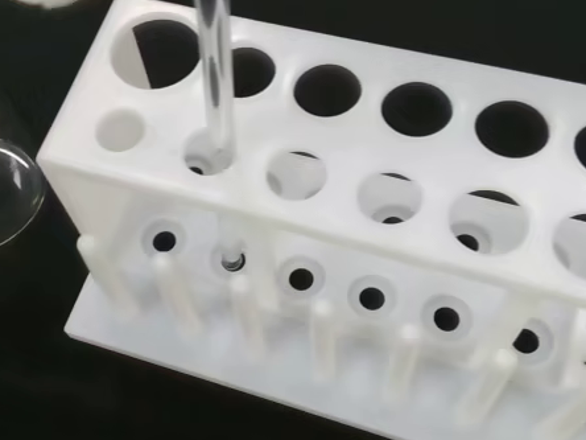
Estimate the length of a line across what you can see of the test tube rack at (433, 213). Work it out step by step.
Actual size ≈ 13.1 cm
Edge pixels: (324, 415), (397, 50)
Size in pixels = sqrt((397 - 324)^2 + (415 - 50)^2) = 372 px
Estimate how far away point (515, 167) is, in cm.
23.5
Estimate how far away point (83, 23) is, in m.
0.391
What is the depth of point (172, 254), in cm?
32.9
